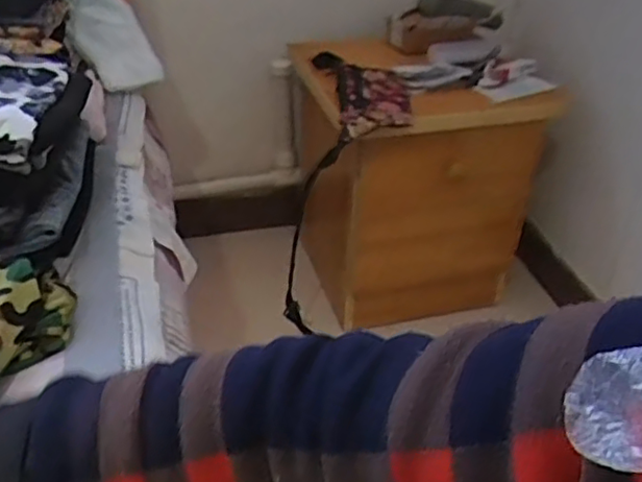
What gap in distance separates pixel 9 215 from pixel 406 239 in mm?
700

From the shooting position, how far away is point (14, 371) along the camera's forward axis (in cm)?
58.5

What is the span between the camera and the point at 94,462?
0.345 m

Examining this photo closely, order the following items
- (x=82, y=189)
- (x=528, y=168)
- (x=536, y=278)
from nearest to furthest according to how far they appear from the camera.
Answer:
(x=82, y=189)
(x=528, y=168)
(x=536, y=278)

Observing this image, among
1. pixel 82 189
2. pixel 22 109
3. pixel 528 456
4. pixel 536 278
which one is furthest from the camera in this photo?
pixel 536 278

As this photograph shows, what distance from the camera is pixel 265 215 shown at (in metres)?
1.453

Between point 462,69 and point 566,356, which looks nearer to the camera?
point 566,356

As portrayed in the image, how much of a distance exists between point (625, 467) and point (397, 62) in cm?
113.3

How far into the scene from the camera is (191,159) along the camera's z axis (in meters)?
1.526

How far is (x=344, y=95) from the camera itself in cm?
107.3

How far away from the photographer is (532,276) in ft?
4.641

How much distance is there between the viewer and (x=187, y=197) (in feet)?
4.697

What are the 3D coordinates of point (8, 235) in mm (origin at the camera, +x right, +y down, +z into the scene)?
(-302, -6, 645)

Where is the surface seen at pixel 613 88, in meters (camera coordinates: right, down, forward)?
(0.470, -0.245, 1.071)

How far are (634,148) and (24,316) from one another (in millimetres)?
1055

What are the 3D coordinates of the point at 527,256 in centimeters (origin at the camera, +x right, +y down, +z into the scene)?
(43.5, 3.2, 140.0)

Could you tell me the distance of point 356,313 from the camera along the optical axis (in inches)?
49.33

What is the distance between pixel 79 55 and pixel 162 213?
0.365 m

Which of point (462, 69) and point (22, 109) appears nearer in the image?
point (22, 109)

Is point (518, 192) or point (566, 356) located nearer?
point (566, 356)

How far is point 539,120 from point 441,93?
0.559 feet

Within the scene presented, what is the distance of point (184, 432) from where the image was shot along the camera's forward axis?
1.084ft

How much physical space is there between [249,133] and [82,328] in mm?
906
